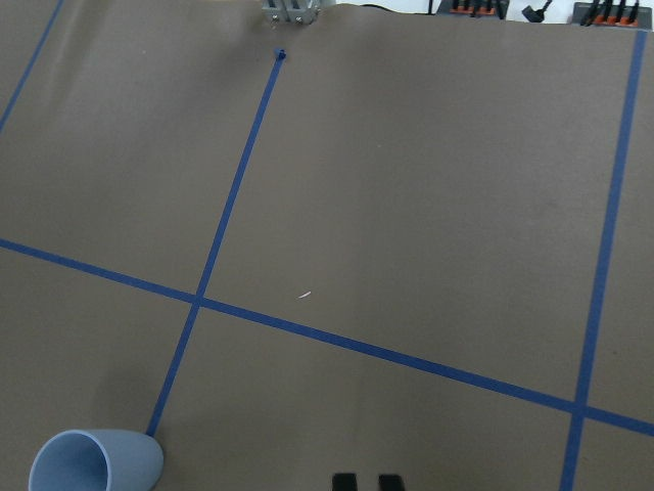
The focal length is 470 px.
the spot at pixel (614,258) vs the spot at pixel (242,279), which is further away
(A) the spot at pixel (614,258) (B) the spot at pixel (242,279)
(B) the spot at pixel (242,279)
Could you estimate how far the spot at pixel (324,370) is from the camera?
(A) 95.0 cm (B) 23.8 cm (C) 47.6 cm
(C) 47.6 cm
distance from the spot at pixel (242,279) to the spot at pixel (447,175)?
(A) 25.0 cm (B) 8.2 cm (C) 14.4 cm
(A) 25.0 cm
Depth to the spot at pixel (382,463), please.
(A) 43.9 cm (B) 25.1 cm
(A) 43.9 cm
Tell me the distance between the spot at pixel (382,463) and the spot at pixel (614,258).
(A) 16.5 cm (B) 29.1 cm
(B) 29.1 cm
How far does the spot at pixel (383,288) lie from the point of view of this shot?
(A) 14.7 cm (B) 26.7 cm (C) 48.6 cm (D) 88.6 cm
(C) 48.6 cm
